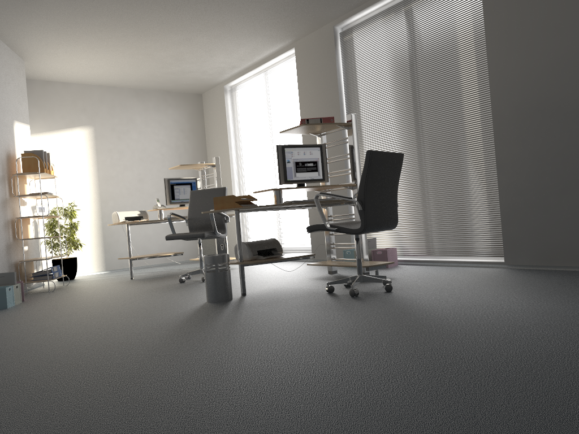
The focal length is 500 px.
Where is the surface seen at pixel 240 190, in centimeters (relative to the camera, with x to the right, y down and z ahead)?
(-84, -46, 851)

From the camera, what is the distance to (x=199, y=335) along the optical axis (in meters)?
2.80

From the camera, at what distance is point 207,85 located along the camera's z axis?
856 cm

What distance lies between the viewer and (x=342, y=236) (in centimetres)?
630

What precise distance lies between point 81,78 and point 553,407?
7771 millimetres

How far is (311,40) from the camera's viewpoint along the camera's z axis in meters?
6.52

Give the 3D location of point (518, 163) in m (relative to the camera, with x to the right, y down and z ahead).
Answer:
(2.00, -0.47, 4.39)

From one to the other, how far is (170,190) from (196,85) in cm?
241

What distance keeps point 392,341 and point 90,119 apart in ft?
22.9

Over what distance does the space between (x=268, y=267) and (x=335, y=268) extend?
1.57 metres

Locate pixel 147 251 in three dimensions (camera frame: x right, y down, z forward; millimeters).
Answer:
(-2365, 578, 8340)

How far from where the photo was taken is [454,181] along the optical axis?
5006 millimetres

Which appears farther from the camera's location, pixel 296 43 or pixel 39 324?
pixel 296 43

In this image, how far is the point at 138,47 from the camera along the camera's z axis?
652cm

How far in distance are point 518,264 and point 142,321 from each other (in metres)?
3.22

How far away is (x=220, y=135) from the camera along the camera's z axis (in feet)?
28.3

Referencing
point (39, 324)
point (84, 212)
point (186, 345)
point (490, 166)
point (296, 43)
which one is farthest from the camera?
point (84, 212)

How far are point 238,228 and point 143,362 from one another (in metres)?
1.96

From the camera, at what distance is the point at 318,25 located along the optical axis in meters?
6.27

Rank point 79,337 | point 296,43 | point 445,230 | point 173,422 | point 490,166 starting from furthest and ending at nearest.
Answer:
point 296,43 > point 445,230 > point 490,166 > point 79,337 > point 173,422

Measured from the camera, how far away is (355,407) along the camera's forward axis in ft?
5.16

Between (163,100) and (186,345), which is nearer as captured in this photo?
(186,345)
